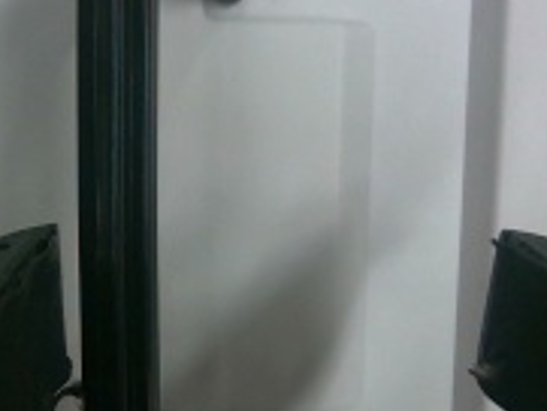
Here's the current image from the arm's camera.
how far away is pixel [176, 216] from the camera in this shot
0.135 m
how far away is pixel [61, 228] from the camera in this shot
0.129 m
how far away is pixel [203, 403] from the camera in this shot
0.137 m
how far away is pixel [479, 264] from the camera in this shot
0.146 m
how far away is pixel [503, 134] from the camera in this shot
0.144 m
